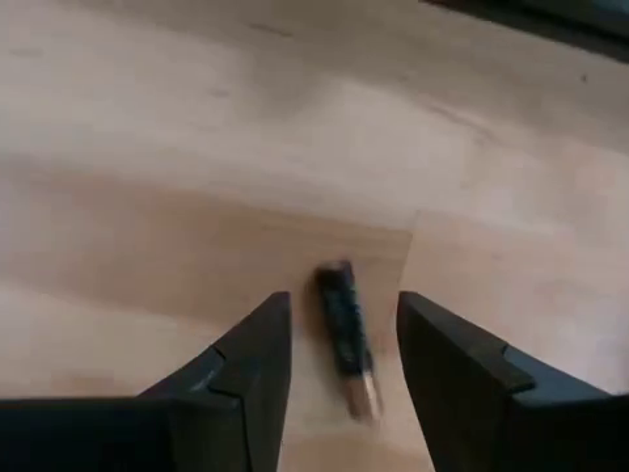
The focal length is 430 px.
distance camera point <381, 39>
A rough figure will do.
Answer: 11 cm
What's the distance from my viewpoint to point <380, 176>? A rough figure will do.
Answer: 12 cm
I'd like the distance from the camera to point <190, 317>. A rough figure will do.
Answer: 12 cm
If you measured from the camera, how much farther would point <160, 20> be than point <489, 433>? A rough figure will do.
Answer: 5 cm
